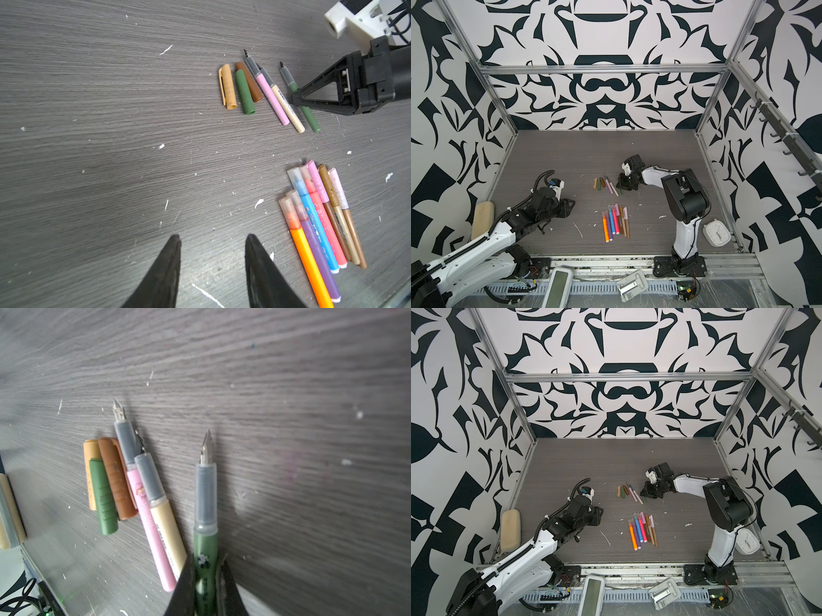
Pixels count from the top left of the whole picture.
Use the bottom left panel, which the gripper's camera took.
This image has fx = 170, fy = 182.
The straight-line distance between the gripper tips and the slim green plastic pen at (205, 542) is 2cm.
